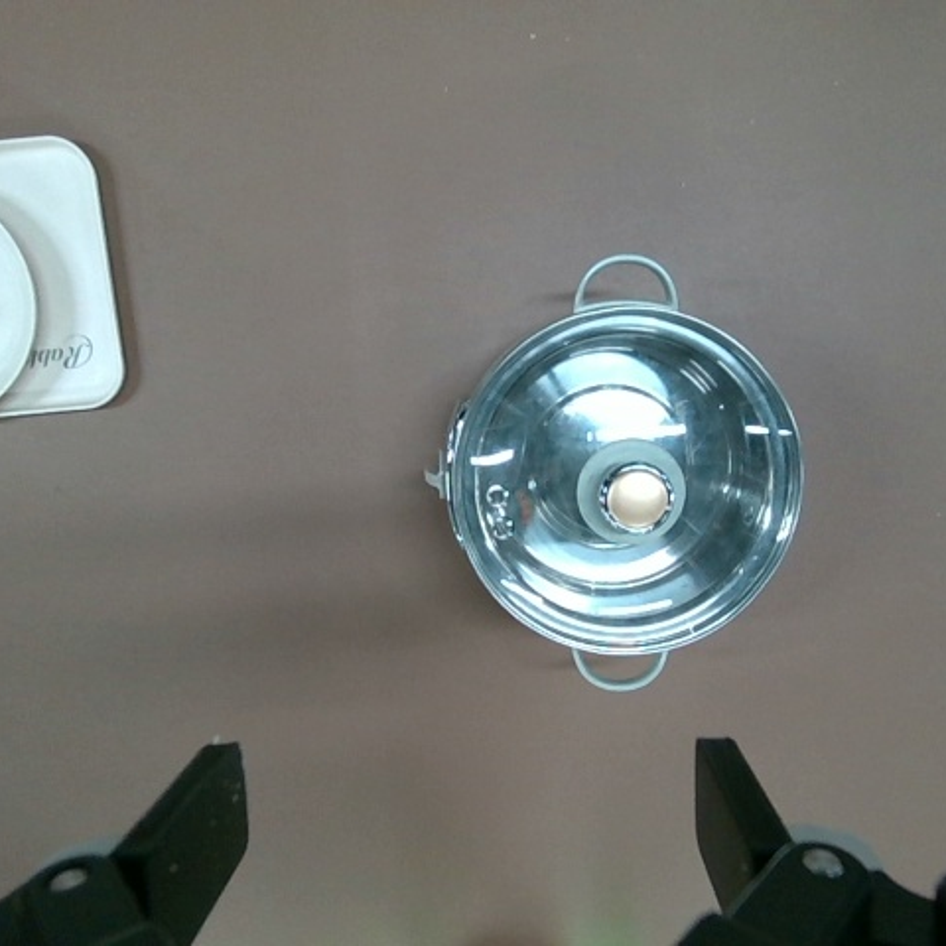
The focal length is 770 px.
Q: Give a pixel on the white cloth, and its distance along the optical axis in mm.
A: There isn't a white cloth in this view.
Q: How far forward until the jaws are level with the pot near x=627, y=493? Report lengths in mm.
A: ~316 millimetres.
